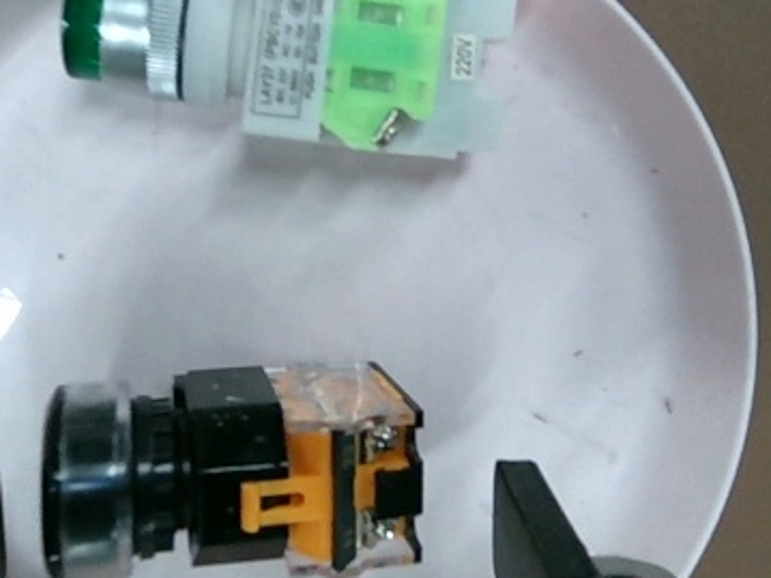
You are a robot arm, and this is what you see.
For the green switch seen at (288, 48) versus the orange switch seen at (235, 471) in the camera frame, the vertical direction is up.
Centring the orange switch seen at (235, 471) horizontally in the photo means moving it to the right.
